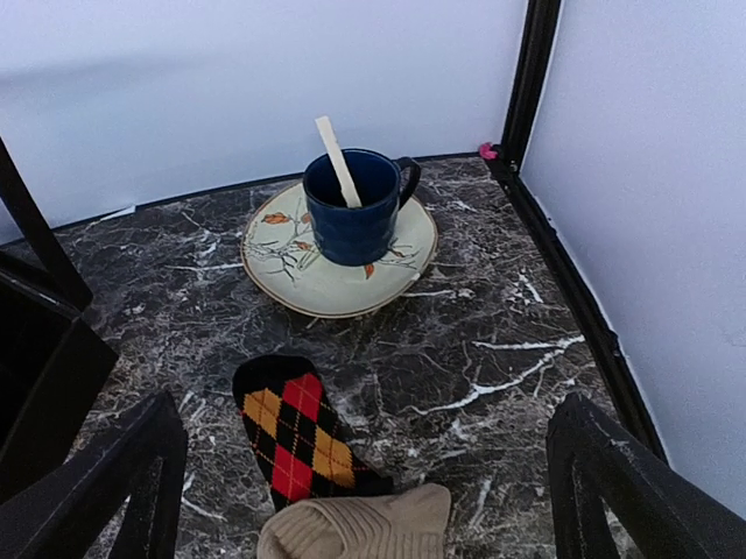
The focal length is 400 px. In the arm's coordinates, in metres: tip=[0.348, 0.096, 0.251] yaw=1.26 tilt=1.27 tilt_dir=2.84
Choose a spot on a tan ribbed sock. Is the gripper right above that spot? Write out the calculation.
Tan ribbed sock: at (398, 526)
Going straight down, the gripper lands at: (369, 512)
Gap right in the picture ≈ 0.020 m
Gap up in the picture ≈ -0.010 m
Picture right, in the arm's axes = (cos(yaw), sin(yaw)) = (cos(1.26), sin(1.26)) = (0.306, 0.952)
Picture up, in the arm's axes = (-sin(yaw), cos(yaw)) = (-0.952, 0.306)
Move = gap right * picture right + gap up * picture up = 0.020 * (0.306, 0.952) + (-0.010) * (-0.952, 0.306) = (0.016, 0.016) m
Target = tip + move = (0.348, 0.096) + (0.016, 0.016) = (0.364, 0.112) m
Length of the move = sqrt(0.016^2 + 0.016^2) = 0.023 m
Lined up (within 0.02 m)? 0.023 >= 0.02, so no
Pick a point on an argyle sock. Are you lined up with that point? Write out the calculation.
Argyle sock: at (291, 422)
Going straight down, the gripper lands at: (369, 512)
Gap right in the picture ≈ -0.065 m
Gap up in the picture ≈ 0.075 m
Picture right, in the arm's axes = (cos(yaw), sin(yaw)) = (cos(1.26), sin(1.26)) = (0.306, 0.952)
Picture up, in the arm's axes = (-sin(yaw), cos(yaw)) = (-0.952, 0.306)
Move = gap right * picture right + gap up * picture up = -0.065 * (0.306, 0.952) + 0.075 * (-0.952, 0.306) = (-0.091, -0.039) m
Target = tip + move = (0.348, 0.096) + (-0.091, -0.039) = (0.257, 0.057) m
Length of the move = sqrt((-0.091)^2 + (-0.039)^2) = 0.099 m
Lined up (within 0.02 m)? 0.099 >= 0.02, so no
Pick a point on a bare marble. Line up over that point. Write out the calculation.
Bare marble: at (447, 383)
Going straight down, the gripper lands at: (369, 512)
Gap right in the picture ≈ 0.066 m
Gap up in the picture ≈ 0.112 m
Picture right, in the arm's axes = (cos(yaw), sin(yaw)) = (cos(1.26), sin(1.26)) = (0.306, 0.952)
Picture up, in the arm's axes = (-sin(yaw), cos(yaw)) = (-0.952, 0.306)
Move = gap right * picture right + gap up * picture up = 0.066 * (0.306, 0.952) + 0.112 * (-0.952, 0.306) = (-0.086, 0.097) m
Target = tip + move = (0.348, 0.096) + (-0.086, 0.097) = (0.262, 0.193) m
Length of the move = sqrt((-0.086)^2 + 0.097^2) = 0.130 m
Already lined up (within 0.02 m)? 0.130 >= 0.02, so no
